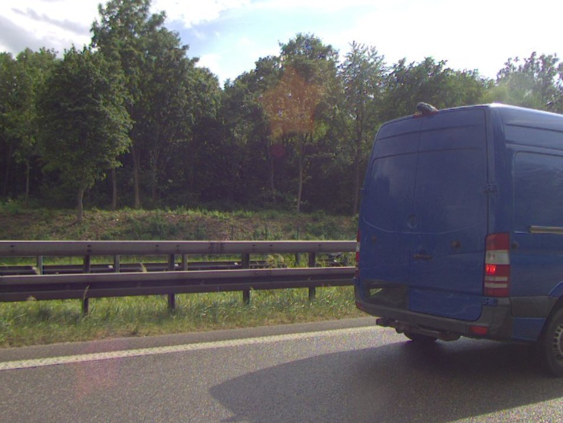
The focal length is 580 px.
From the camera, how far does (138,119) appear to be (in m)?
49.8

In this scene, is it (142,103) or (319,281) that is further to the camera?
(142,103)

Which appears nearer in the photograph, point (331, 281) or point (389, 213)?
point (389, 213)

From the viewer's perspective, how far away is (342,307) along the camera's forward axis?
616 centimetres

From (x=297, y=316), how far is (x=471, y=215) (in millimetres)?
3888

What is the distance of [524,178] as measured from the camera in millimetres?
5910

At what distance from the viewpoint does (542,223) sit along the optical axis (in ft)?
19.6

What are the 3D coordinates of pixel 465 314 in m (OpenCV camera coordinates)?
(1.59, 0.87, 5.30)

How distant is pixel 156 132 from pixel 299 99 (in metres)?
13.5

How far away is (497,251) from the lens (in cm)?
561

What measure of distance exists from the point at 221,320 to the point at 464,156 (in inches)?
158

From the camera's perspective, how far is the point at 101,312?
7.74 m

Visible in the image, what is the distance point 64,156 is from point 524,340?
36988mm

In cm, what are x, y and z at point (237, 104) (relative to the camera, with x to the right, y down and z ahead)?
(-459, -1037, 5909)

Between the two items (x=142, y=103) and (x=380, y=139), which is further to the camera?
(x=142, y=103)

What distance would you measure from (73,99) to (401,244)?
121 ft

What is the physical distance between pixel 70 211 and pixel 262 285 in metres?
33.4

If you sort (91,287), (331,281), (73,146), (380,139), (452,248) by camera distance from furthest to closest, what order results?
1. (73,146)
2. (91,287)
3. (331,281)
4. (380,139)
5. (452,248)

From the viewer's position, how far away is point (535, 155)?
609 cm

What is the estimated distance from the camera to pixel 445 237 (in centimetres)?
538

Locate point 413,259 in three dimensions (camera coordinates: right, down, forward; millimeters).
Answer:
(1191, 418, 5491)

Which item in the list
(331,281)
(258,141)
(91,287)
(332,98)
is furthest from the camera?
(258,141)

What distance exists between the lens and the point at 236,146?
229ft
